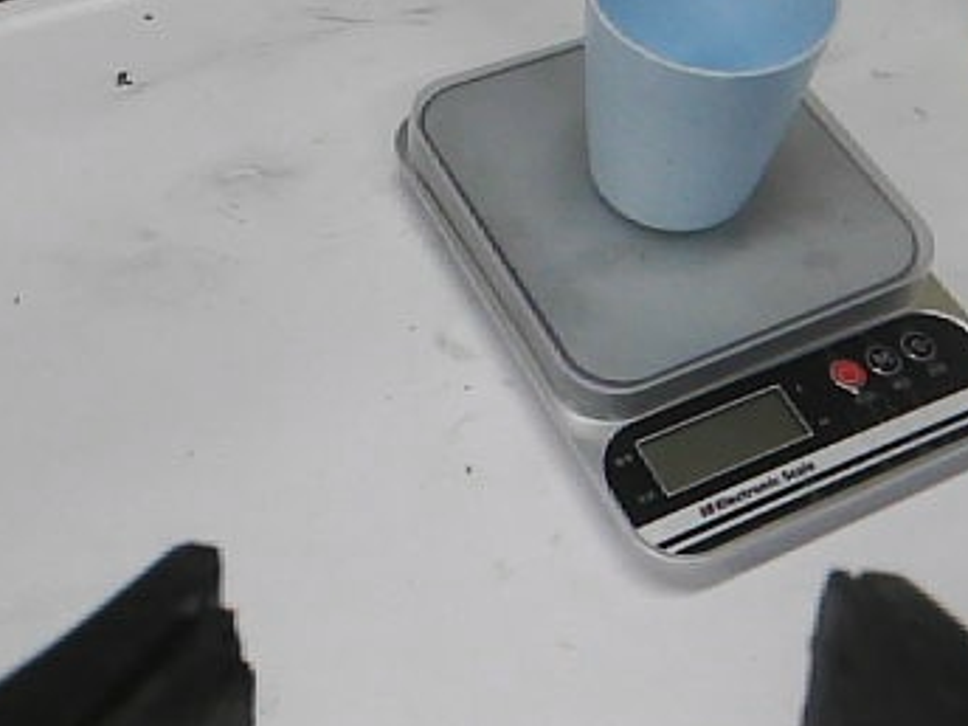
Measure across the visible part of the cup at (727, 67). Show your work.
Actual size ≈ 6.7 cm
Endpoints: (586, 67), (811, 67)
Apparent size = 811 − 586 = 225 px
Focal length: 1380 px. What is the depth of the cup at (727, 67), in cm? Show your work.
Distance from the camera = focal length × actual size / apparent size = 1380 × 6.7 / 225 = 41.1 cm
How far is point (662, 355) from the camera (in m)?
0.429
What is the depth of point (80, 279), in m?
0.473
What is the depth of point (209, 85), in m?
0.533
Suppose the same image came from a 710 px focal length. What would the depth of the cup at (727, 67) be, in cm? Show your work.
Distance from the camera = focal length × actual size / apparent size = 710 × 6.7 / 225 = 21.1 cm
